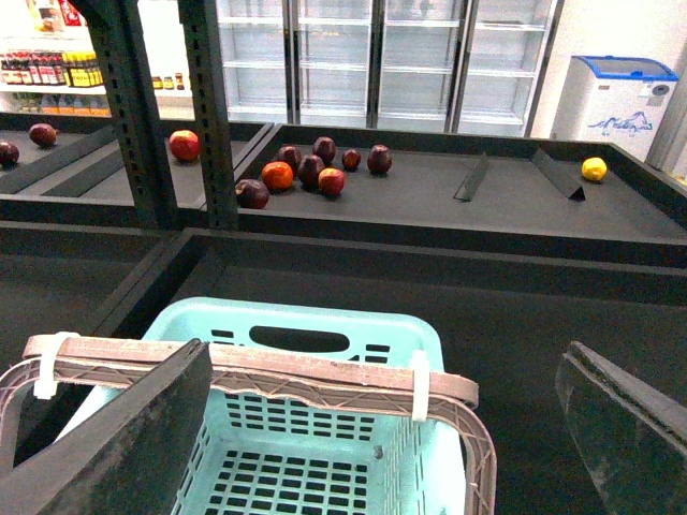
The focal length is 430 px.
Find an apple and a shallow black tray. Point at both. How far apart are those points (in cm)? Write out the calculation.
Apple: at (333, 179), depth ≈ 117.7 cm
Shallow black tray: at (458, 284), depth ≈ 82.4 cm
Offset across the image ≈ 36.8 cm
Depth offset = 117.7 − 82.4 = 35.3 cm
Straight-line distance = √(offset across the image² + depth offset²) = √(36.8² + 35.3²) = 51.0 cm
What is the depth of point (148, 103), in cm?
79.0
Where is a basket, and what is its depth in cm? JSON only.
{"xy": [268, 455], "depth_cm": 51.8}
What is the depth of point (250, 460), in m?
0.509
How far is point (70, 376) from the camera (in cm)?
25.7
